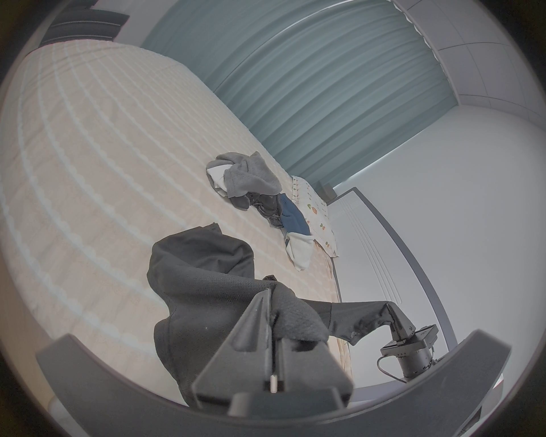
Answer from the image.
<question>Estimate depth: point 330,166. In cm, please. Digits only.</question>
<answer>157.0</answer>
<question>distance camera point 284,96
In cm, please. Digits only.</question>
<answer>120.1</answer>
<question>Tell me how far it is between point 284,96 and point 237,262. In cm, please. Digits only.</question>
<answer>157.7</answer>
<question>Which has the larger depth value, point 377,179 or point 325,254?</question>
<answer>point 377,179</answer>
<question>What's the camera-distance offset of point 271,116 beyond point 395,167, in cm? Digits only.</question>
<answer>24.2</answer>
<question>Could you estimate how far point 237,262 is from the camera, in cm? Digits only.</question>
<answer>32.9</answer>
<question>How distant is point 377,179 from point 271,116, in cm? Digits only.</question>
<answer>120.9</answer>
